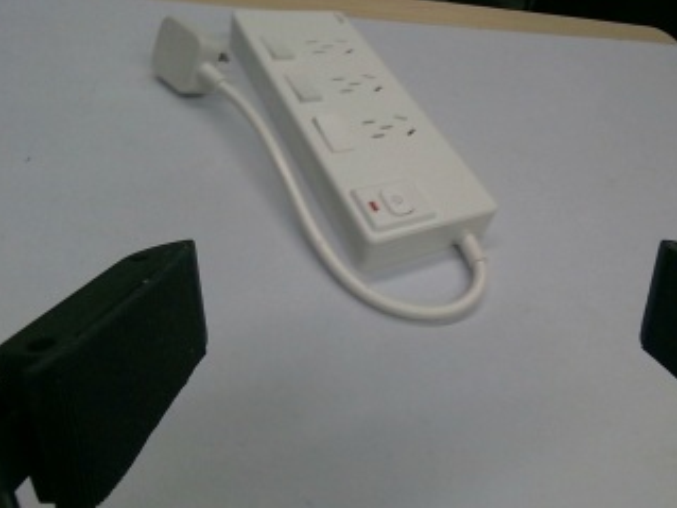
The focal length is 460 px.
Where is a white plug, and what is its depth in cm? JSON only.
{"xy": [187, 54], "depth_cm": 26.7}
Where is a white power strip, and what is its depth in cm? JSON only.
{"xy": [404, 196], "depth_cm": 24.1}
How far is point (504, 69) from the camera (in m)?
0.416
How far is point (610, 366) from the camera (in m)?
0.242
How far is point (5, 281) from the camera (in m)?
0.186
